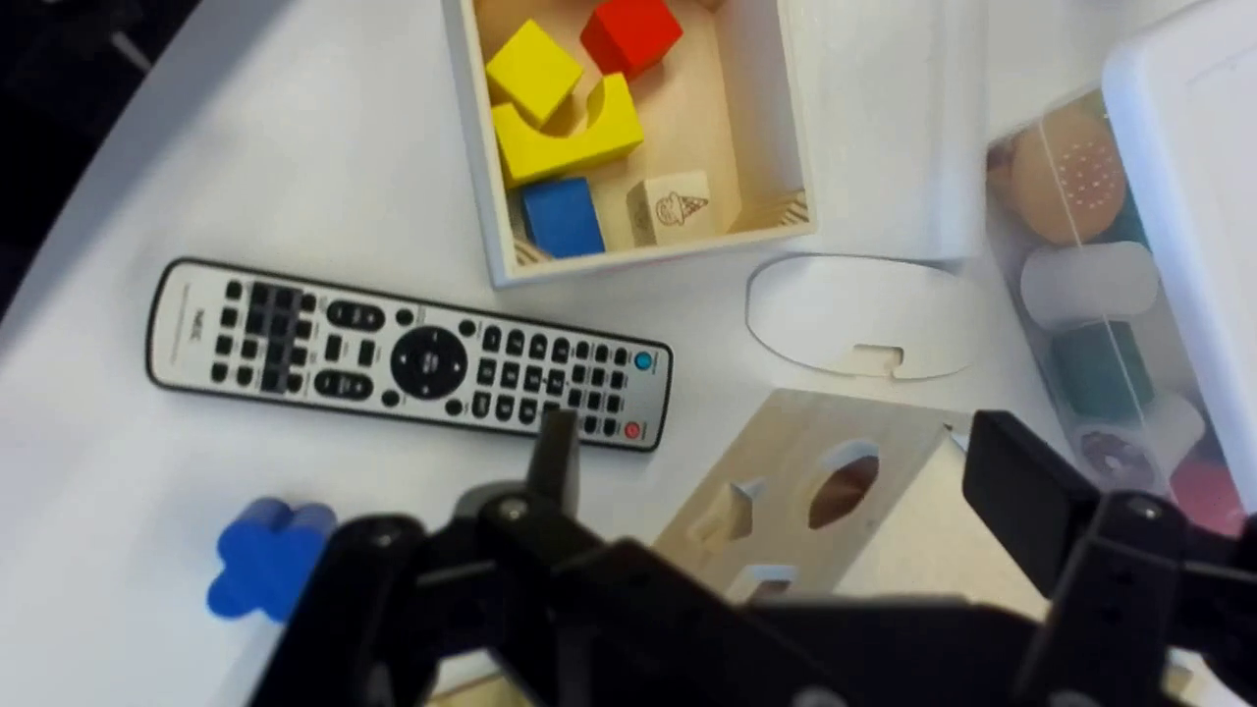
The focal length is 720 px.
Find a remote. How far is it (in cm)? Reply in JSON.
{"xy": [412, 345], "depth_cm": 29.3}
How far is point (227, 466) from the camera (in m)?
0.29
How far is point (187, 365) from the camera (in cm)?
27.0
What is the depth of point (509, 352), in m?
0.30
